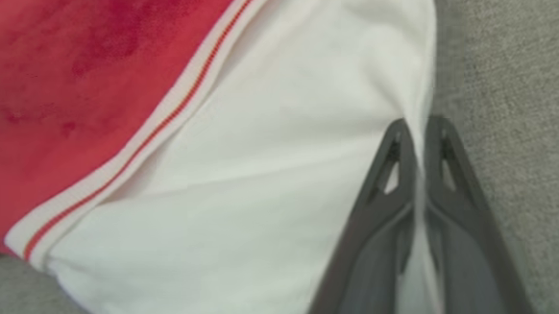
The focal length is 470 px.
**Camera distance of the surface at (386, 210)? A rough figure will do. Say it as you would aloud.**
Eight centimetres

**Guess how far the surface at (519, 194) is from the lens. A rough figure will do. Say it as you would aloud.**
Ten centimetres

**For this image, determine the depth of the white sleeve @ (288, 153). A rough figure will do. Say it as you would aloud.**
Thirteen centimetres

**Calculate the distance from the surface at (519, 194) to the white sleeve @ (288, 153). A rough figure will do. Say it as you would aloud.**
Six centimetres

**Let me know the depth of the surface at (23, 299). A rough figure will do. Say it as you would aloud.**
Eighteen centimetres

